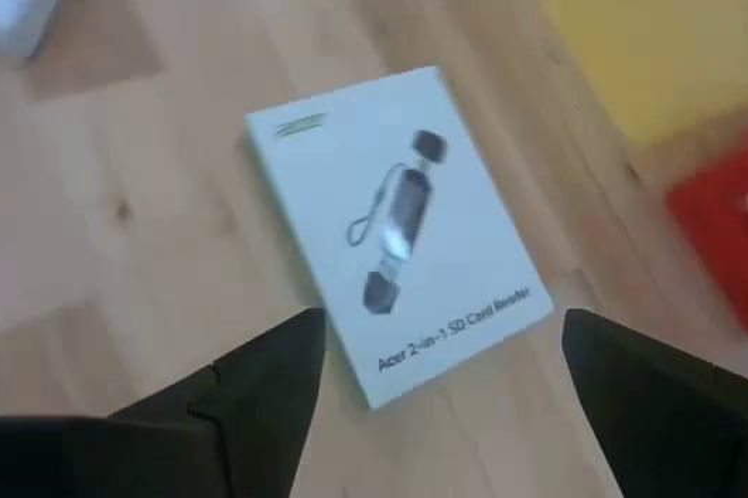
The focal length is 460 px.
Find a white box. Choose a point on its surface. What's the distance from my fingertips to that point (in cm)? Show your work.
Where the fingertips would meet: at (447, 323), depth ≈ 10.9 cm
White box: at (427, 280), depth ≈ 17.0 cm
Ahead = object depth - fingertip depth = 17.0 - 10.9 = 6.1 cm
Right of the fingertips ≈ -0.1 cm
Down from the fingertips ≈ -0.5 cm
Total distance = sqrt(ahead^2 + right^2 + down^2) = sqrt(6.1^2 + (-0.1)^2 + (-0.5)^2) = 6.1 cm
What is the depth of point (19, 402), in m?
0.141
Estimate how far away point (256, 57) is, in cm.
19.3
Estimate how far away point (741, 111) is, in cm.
27.7
